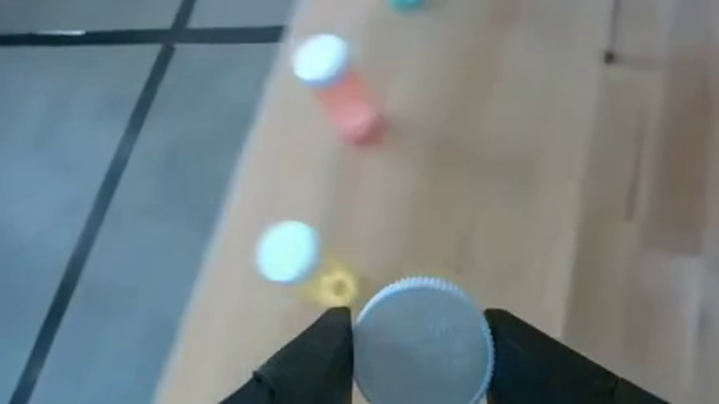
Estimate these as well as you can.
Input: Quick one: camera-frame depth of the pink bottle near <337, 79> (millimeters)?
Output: 261
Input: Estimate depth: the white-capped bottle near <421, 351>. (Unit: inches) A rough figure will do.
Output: 4
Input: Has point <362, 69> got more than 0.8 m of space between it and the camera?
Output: no
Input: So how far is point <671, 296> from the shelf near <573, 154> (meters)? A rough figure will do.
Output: 0.16
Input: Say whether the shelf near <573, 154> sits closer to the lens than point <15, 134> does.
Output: yes
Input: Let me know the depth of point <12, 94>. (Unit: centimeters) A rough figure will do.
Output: 229
